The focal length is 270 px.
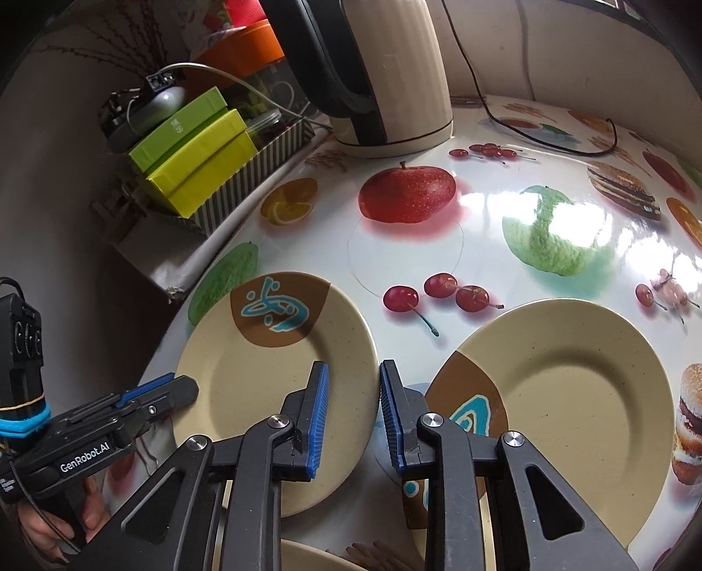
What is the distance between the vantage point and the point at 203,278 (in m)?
0.24

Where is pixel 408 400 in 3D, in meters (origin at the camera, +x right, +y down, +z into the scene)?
(0.021, 0.036, 0.090)

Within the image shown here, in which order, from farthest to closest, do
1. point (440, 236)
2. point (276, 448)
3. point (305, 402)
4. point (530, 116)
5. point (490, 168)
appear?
point (530, 116)
point (490, 168)
point (440, 236)
point (305, 402)
point (276, 448)

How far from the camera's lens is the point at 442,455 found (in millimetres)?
60

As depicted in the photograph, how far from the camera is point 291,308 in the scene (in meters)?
0.16

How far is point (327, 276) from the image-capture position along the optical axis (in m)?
0.18

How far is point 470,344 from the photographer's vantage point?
0.361ft

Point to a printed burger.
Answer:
(689, 422)

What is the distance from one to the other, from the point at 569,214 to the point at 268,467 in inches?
9.13

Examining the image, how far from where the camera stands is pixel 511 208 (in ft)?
0.54

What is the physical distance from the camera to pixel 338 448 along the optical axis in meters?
0.11

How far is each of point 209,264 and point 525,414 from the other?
1.076 feet

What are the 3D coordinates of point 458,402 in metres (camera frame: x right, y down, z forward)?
(0.046, 0.044, 0.102)

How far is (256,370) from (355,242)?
11.1cm

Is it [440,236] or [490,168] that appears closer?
[440,236]

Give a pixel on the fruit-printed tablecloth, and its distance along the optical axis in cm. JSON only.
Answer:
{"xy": [483, 246], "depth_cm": 15.7}

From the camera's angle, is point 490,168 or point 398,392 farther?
point 490,168

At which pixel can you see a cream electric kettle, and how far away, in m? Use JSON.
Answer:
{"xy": [386, 75], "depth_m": 0.176}

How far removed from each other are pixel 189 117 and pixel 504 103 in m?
0.44

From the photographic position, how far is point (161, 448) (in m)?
0.15
